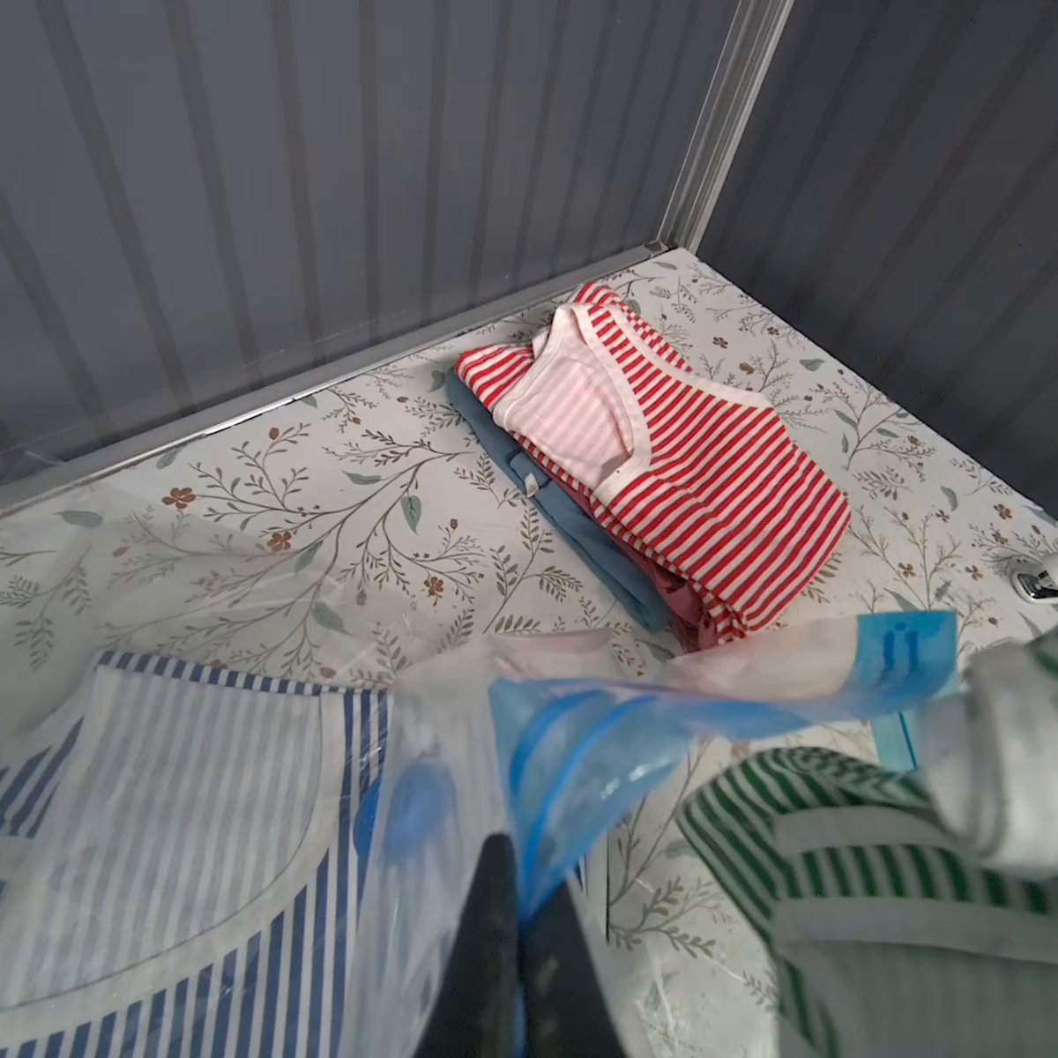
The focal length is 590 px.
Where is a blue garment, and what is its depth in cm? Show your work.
Pixel: (588, 538)
Opposite edges: (445, 381), (666, 625)
Size in pixels = √((666 − 445)² + (625 − 381)²) = 329 px
Real size ≈ 24.7 cm
Distance from the camera = focal length × real size / size in pixels = 590 × 24.7 / 329 = 44.3 cm
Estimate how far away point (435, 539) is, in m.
0.41
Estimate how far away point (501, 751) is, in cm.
9.4
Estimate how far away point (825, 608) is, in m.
0.43
